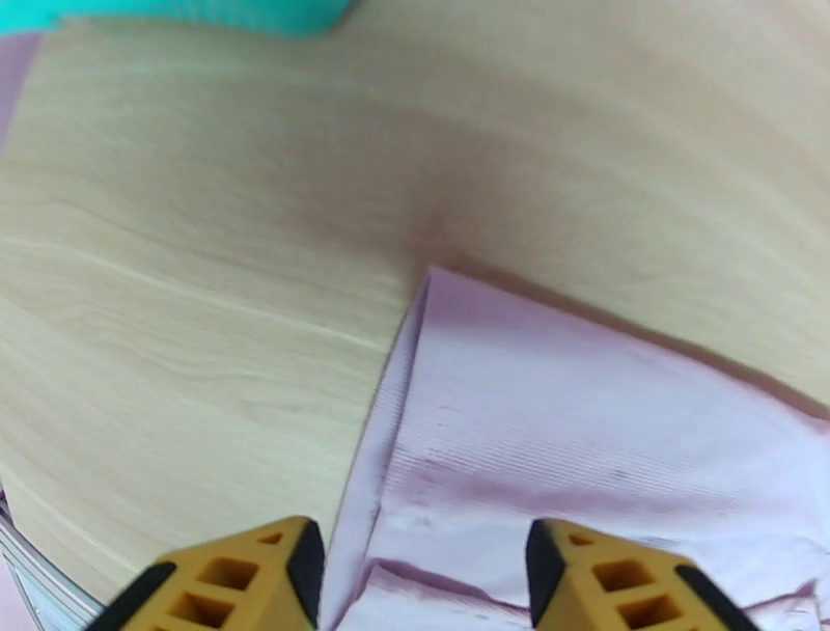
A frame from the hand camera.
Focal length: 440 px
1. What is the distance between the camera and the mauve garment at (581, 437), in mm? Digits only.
160
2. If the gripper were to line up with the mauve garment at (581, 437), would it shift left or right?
right
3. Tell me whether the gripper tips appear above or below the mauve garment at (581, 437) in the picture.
below
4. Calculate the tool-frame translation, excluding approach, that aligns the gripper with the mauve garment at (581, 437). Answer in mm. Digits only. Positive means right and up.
[62, -29]
